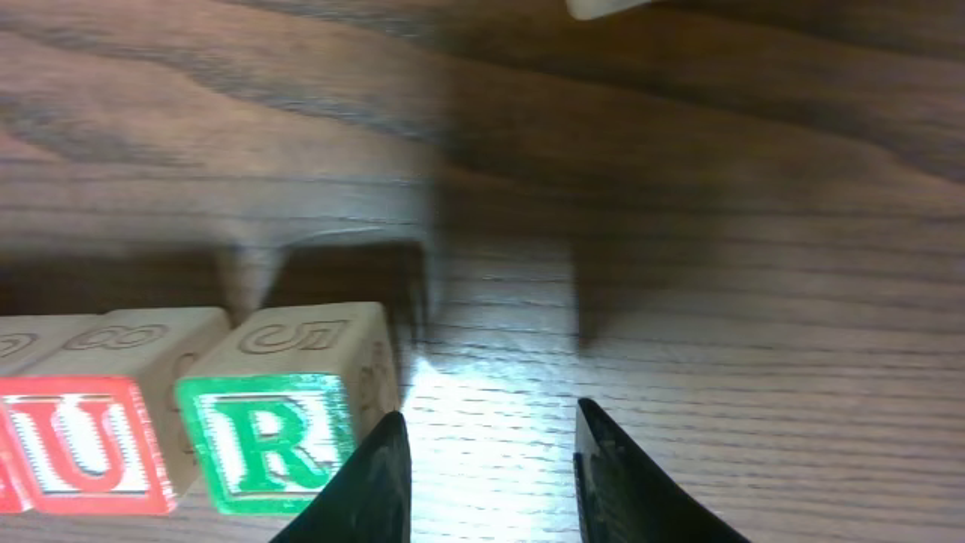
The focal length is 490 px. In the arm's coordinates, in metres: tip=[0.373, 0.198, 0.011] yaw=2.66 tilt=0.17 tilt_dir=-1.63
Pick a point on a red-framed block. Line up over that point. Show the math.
Red-framed block: at (85, 454)
Where the gripper would land: (483, 396)
Gap right in the picture: about -0.071 m
Gap up in the picture: about 0.002 m
Picture right, in the arm's axes = (cos(yaw), sin(yaw)) = (cos(2.66), sin(2.66)) = (-0.886, 0.463)
Picture up, in the arm's axes = (-sin(yaw), cos(yaw)) = (-0.463, -0.886)
Move = gap right * picture right + gap up * picture up = -0.071 * (-0.886, 0.463) + 0.002 * (-0.463, -0.886) = (0.062, -0.035) m
New position = tip + move = (0.373, 0.198) + (0.062, -0.035) = (0.435, 0.163) m
Distance to move = sqrt(0.062^2 + (-0.035)^2) = 0.071 m
Already lined up (within 0.02 m)? 0.071 >= 0.02, so no
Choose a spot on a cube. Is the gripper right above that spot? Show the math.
Cube: at (290, 392)
Where the gripper would land: (483, 396)
Gap right in the picture: about -0.032 m
Gap up in the picture: about 0.016 m
Picture right, in the arm's axes = (cos(yaw), sin(yaw)) = (cos(2.66), sin(2.66)) = (-0.886, 0.463)
Picture up, in the arm's axes = (-sin(yaw), cos(yaw)) = (-0.463, -0.886)
Move = gap right * picture right + gap up * picture up = -0.032 * (-0.886, 0.463) + 0.016 * (-0.463, -0.886) = (0.021, -0.029) m
New position = tip + move = (0.373, 0.198) + (0.021, -0.029) = (0.394, 0.169) m
Distance to move = sqrt(0.021^2 + (-0.029)^2) = 0.036 m
Lined up (within 0.02 m)? 0.036 >= 0.02, so no
